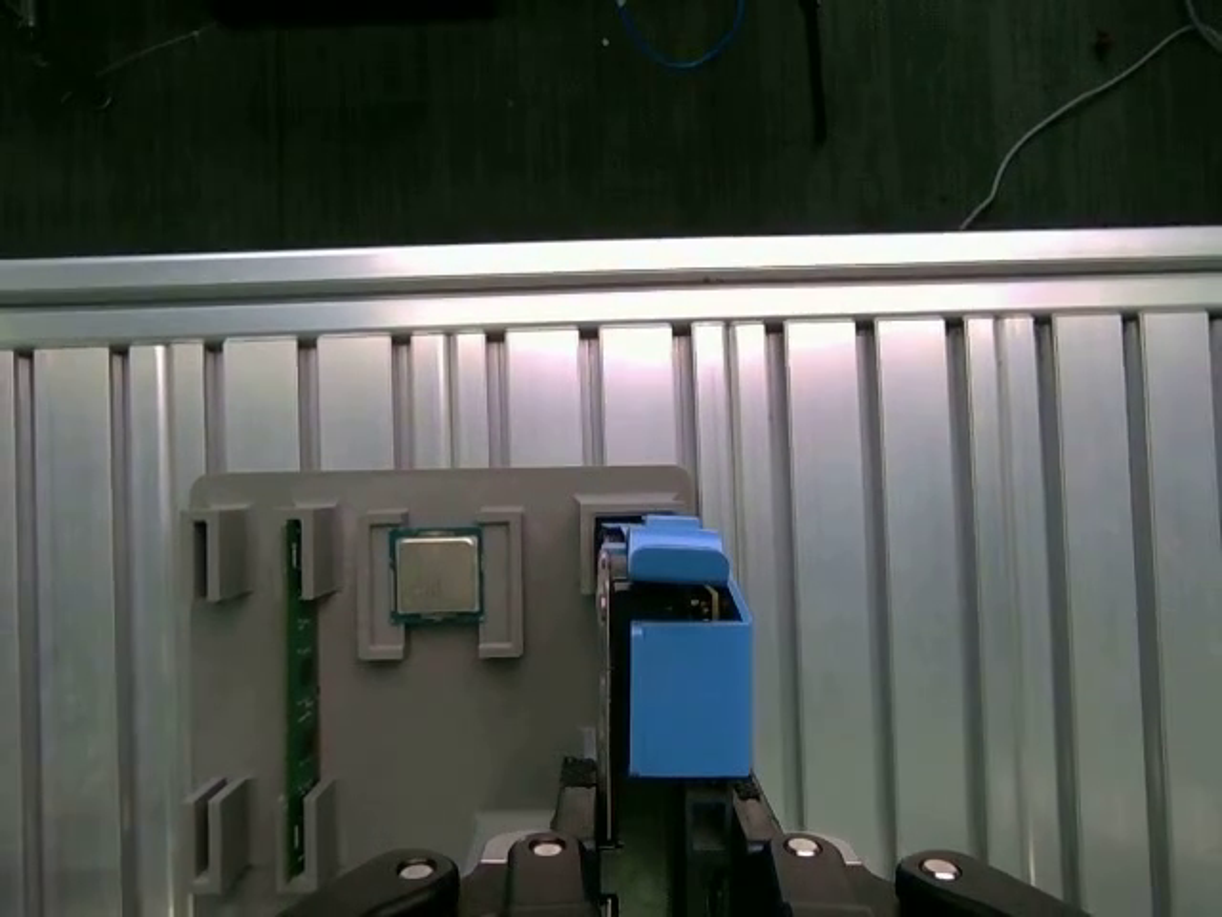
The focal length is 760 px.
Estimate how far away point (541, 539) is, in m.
0.308
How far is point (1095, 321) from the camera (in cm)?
32.8
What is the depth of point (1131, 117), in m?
1.184
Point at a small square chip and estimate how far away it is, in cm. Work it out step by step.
Position in the image: (434, 562)
Endpoints: (435, 530), (437, 622)
Span in pixels = √((437 - 435)² + (622 - 530)²) = 92 px
True span ≈ 3.6 cm
Distance = focal length · true span / span in pixels = 760 · 3.6 / 92 = 29.7 cm
